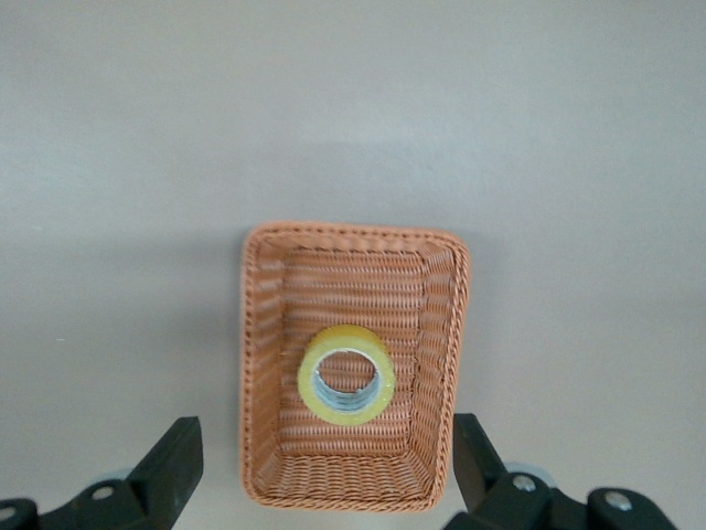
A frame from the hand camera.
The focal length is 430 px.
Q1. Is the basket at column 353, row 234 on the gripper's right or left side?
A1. right

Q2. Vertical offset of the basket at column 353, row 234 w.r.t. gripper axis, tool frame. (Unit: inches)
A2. up by 2.3 in

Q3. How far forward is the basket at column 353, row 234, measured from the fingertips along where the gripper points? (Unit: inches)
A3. 12.1 in

